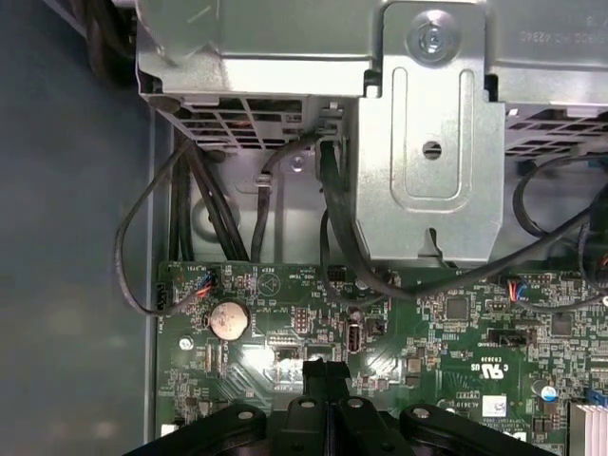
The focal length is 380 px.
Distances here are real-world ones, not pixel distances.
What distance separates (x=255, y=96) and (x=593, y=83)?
114 millimetres

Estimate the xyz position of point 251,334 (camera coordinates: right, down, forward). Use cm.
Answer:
(-2.9, 5.6, 20.5)

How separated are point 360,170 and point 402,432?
0.079 metres

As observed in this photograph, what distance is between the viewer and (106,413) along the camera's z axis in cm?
15.8

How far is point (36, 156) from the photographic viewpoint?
0.111 metres

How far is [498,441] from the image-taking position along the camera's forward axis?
9.1 centimetres

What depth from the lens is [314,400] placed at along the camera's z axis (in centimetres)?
11.3

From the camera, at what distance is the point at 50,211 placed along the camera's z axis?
119mm

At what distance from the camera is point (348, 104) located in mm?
131

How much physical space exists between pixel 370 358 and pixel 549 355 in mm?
100

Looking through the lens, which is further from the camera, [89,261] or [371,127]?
[89,261]

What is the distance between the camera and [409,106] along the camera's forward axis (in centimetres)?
12.2

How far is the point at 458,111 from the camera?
0.401ft

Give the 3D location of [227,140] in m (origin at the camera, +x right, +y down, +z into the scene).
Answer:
(-0.039, -0.047, 0.190)

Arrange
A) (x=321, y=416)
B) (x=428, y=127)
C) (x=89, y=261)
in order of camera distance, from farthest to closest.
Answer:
(x=89, y=261) > (x=428, y=127) > (x=321, y=416)

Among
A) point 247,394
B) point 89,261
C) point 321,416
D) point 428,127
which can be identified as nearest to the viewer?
point 321,416

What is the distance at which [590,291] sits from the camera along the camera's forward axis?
206 millimetres

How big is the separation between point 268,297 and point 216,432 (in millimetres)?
110

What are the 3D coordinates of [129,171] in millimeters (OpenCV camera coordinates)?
(-80, -28, 172)

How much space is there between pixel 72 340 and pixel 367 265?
0.360 ft

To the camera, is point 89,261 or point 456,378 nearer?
point 89,261

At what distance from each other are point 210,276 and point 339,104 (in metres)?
0.105

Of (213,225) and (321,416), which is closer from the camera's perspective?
(321,416)
